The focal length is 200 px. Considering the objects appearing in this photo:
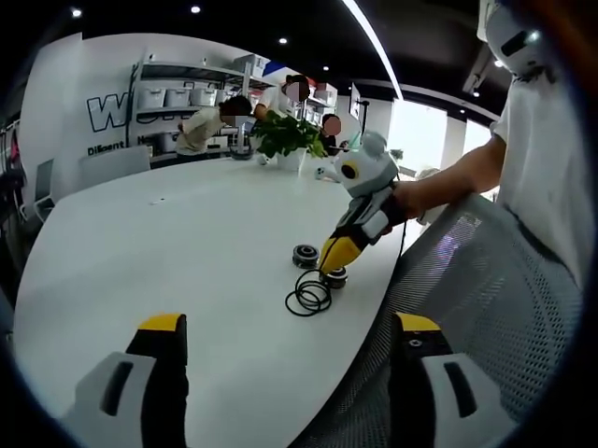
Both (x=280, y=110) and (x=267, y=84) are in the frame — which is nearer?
(x=280, y=110)

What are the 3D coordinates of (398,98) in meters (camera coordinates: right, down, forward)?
(2.877, -3.590, 4.069)

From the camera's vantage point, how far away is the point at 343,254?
0.22m

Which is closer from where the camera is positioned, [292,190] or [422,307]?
[422,307]

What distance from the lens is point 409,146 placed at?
4410 mm

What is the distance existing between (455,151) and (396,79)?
251.2cm

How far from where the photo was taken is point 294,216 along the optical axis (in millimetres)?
472

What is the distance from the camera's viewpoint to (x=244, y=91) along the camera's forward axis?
216.0 cm

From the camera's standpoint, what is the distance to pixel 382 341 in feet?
0.62

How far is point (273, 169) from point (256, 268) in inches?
30.98

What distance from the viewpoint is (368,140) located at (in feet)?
0.75

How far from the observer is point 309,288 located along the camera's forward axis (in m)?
0.26

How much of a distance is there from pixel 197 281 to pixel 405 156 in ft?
18.73

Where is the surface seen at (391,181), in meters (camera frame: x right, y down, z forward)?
(0.128, -0.061, 0.237)

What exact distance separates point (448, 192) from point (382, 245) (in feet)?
0.60

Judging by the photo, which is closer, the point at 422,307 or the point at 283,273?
the point at 422,307

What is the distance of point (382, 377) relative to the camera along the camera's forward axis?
142mm

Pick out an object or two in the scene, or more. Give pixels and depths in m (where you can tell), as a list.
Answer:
- rings (307, 295)
- grey mesh chair (468, 279)
- metal wheel (306, 254): 0.298 m
